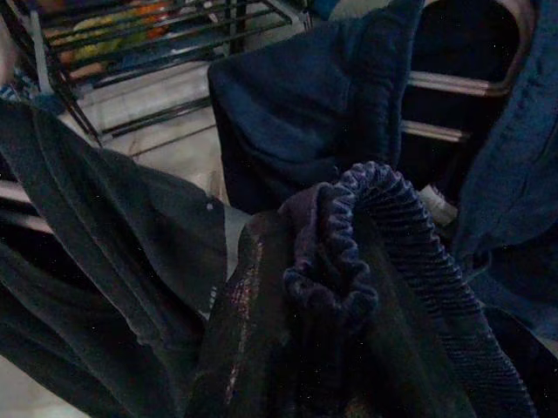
Question: how far is pixel x=266, y=113 from pixel x=505, y=66 in real life
A) 15.7cm B) 22.5cm
Answer: A

Question: how far is pixel x=472, y=268 from pixel x=462, y=131 in real life
A) 10.8cm B) 5.0cm
Answer: A

Question: More than 52cm between the camera and pixel x=347, y=105?
A) No B) Yes
Answer: A

Question: Are the camera and pixel x=472, y=268 separated by more than 20cm?
A) No B) Yes
Answer: B

Question: I need to know: is pixel x=266, y=113 over 50cm from the camera?
A) Yes B) No
Answer: B

Question: Say the depth of pixel x=406, y=40.
A) 34.8cm B) 20.0cm
Answer: B

Question: Is pixel x=462, y=131 in excess of 17cm from the lens?
A) Yes B) No
Answer: A

Question: What distance separates pixel x=505, y=66 from the camera?
A) 19.9cm B) 13.4cm
Answer: A

